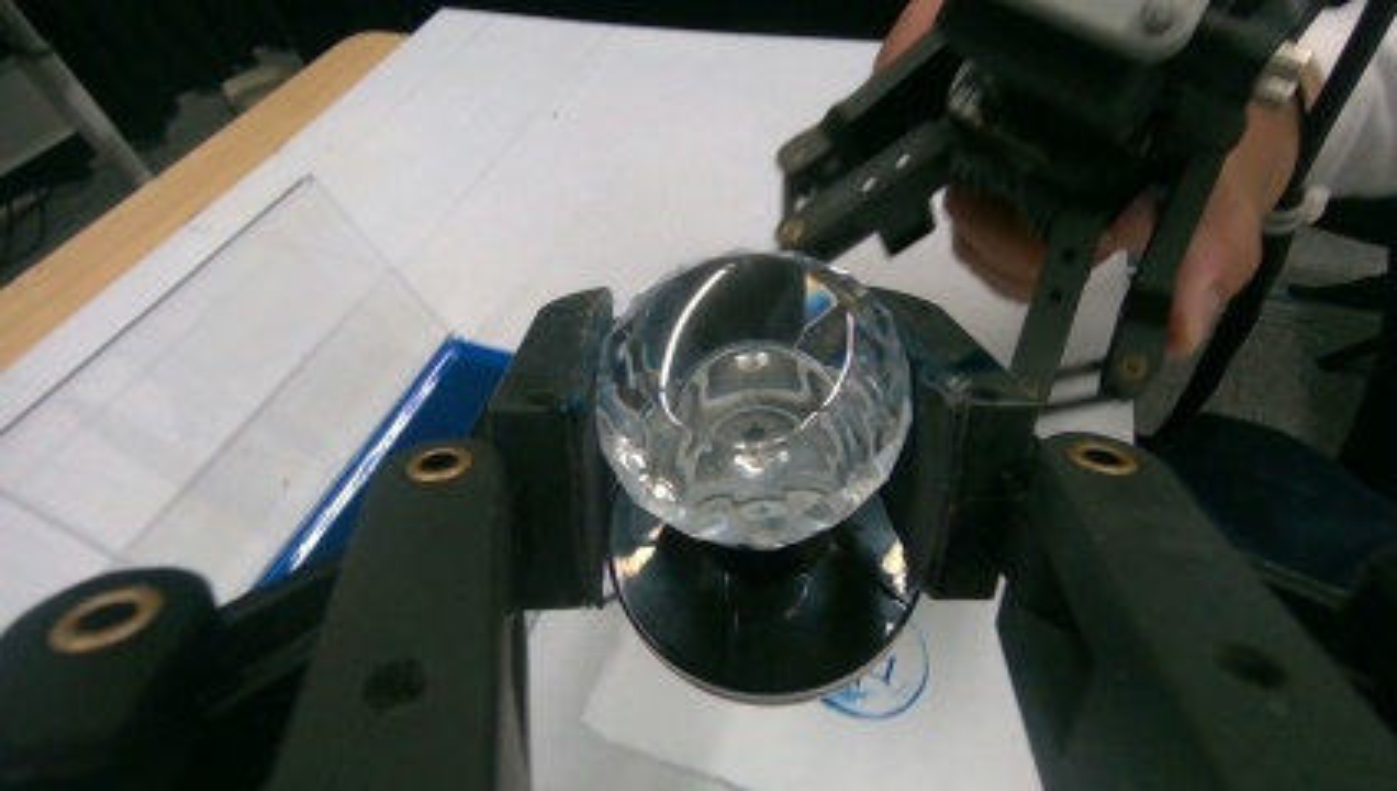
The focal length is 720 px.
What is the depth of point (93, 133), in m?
1.43
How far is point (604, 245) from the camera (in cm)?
36.8
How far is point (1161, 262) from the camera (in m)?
0.15
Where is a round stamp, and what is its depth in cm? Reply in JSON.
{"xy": [881, 697], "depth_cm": 21.8}
